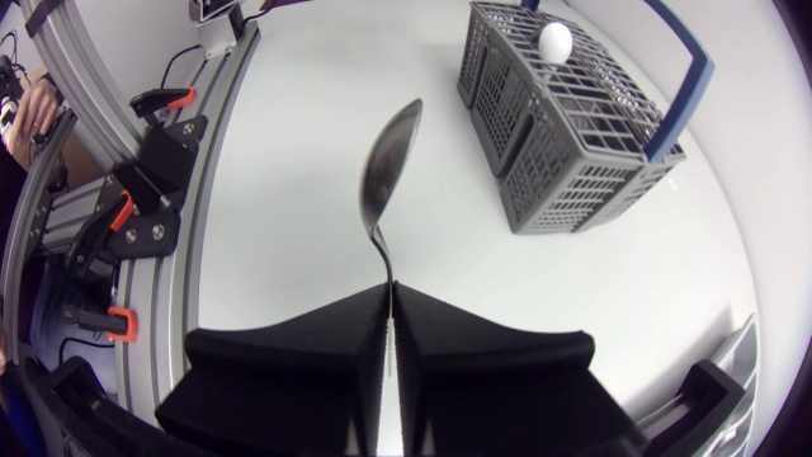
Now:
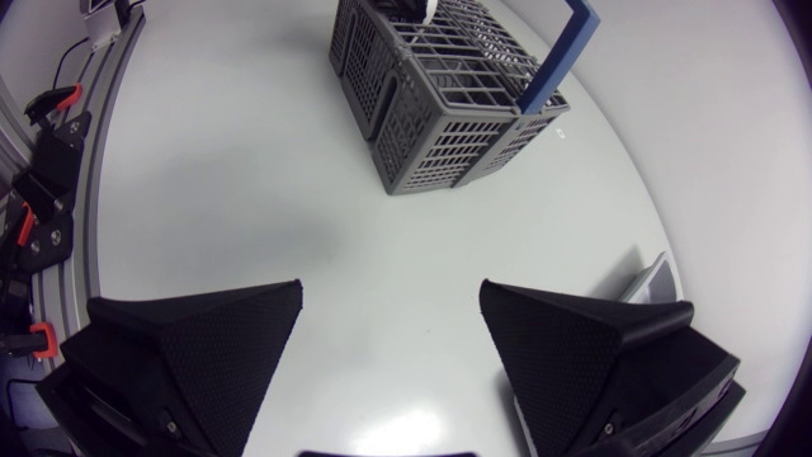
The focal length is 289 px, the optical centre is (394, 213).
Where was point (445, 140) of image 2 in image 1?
[578, 183]
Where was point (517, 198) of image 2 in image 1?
[629, 248]
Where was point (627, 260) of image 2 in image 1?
[719, 322]
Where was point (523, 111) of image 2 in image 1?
[649, 159]
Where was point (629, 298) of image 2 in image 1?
[715, 361]
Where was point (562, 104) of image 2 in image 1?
[680, 153]
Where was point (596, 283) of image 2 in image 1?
[690, 344]
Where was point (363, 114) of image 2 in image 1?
[493, 149]
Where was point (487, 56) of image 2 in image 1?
[613, 99]
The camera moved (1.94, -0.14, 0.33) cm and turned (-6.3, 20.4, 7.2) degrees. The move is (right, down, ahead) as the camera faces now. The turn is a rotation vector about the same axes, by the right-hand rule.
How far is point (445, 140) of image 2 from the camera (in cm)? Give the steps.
Same point in image 1: (578, 183)
Lens distortion: too large to triangulate
Depth ≈ 18.9 cm
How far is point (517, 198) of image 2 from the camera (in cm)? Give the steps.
Same point in image 1: (629, 248)
Lens distortion: too large to triangulate
Depth ≈ 30.6 cm
